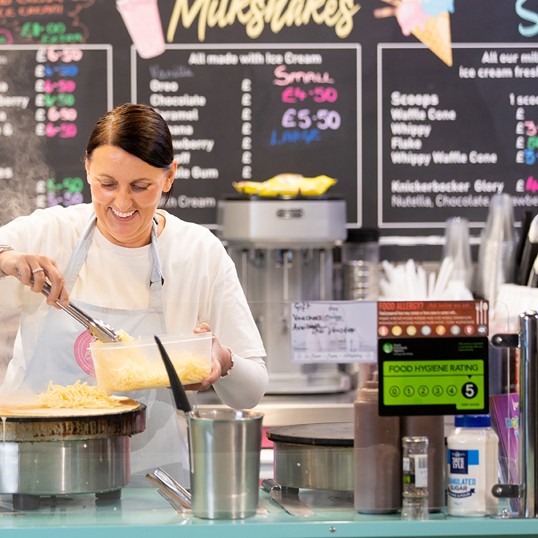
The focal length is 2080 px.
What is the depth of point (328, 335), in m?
3.75
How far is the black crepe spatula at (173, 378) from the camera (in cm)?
370.6
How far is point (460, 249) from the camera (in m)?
6.55
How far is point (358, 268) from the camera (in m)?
6.52
